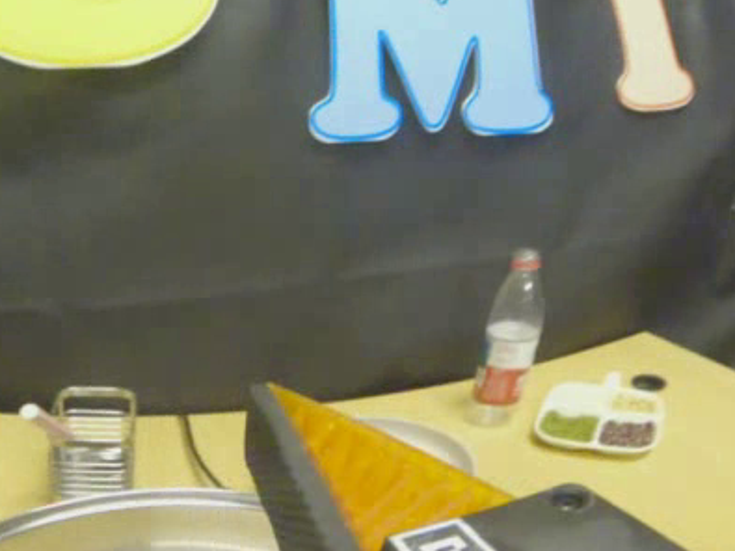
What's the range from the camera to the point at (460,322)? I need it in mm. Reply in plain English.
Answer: The point at (460,322) has a depth from the camera of 834 millimeters.
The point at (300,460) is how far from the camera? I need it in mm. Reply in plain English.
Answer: The depth at the point at (300,460) is 120 millimeters.
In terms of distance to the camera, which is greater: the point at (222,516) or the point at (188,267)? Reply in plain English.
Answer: Given the point at (222,516) and the point at (188,267), the farther one from the lens is the point at (188,267).
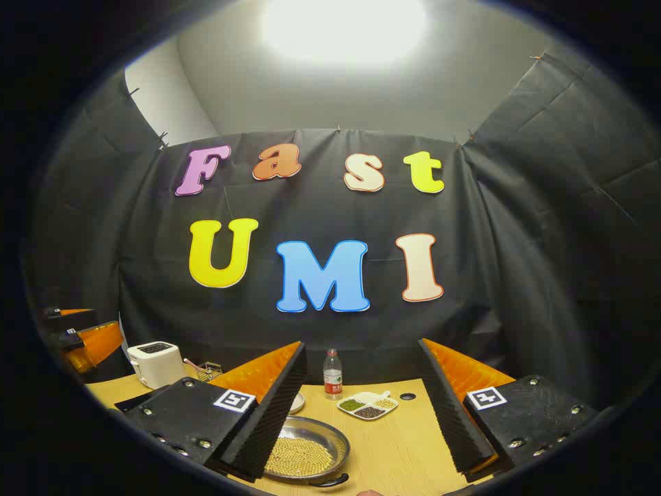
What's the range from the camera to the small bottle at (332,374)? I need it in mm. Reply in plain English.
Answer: The small bottle at (332,374) has a depth from the camera of 596 millimeters.
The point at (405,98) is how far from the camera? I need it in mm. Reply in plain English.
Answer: The depth at the point at (405,98) is 1707 millimeters.
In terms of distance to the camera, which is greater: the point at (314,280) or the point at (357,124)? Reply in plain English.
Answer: Given the point at (314,280) and the point at (357,124), the farther one from the lens is the point at (357,124).
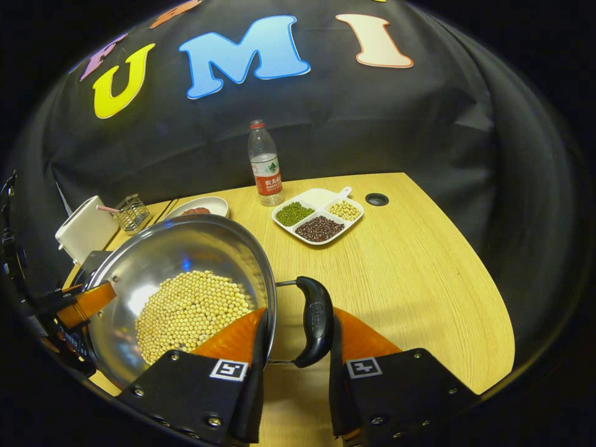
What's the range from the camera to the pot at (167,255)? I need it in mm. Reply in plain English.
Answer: The pot at (167,255) has a depth from the camera of 224 millimeters.
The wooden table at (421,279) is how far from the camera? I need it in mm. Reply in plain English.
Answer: The depth at the wooden table at (421,279) is 247 millimeters.
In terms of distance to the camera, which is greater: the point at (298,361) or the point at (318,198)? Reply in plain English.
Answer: Given the point at (298,361) and the point at (318,198), the farther one from the lens is the point at (318,198).
